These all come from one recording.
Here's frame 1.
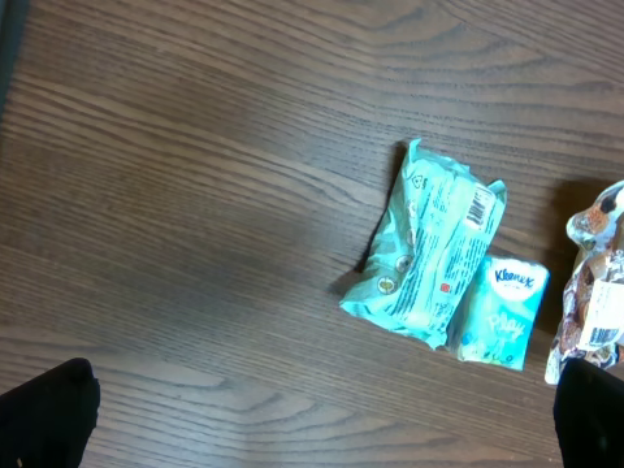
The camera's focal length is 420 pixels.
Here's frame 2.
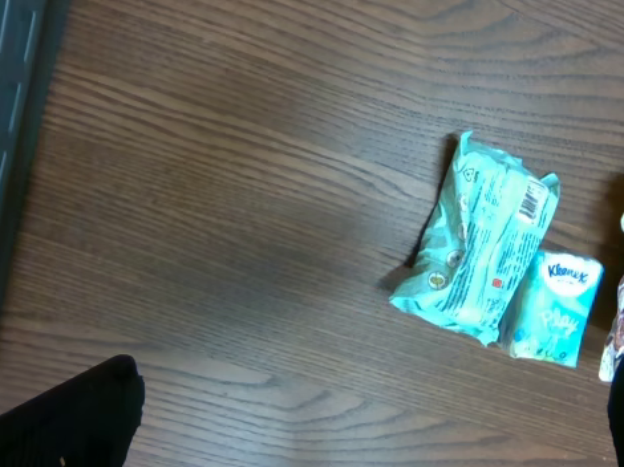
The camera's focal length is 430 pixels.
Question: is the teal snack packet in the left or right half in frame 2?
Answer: Right

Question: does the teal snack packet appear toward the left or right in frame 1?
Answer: Right

